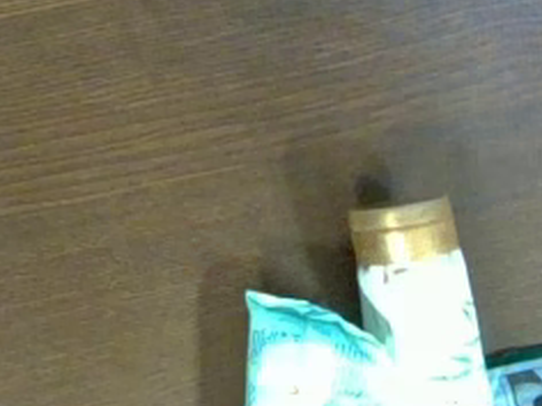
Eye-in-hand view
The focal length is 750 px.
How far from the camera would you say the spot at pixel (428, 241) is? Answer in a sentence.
The z-distance from the camera to the spot at pixel (428, 241) is 37.7 centimetres.
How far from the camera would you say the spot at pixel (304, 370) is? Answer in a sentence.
The z-distance from the camera to the spot at pixel (304, 370) is 37.0 centimetres.
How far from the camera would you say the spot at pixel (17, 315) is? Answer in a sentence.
The z-distance from the camera to the spot at pixel (17, 315) is 37.2 centimetres.
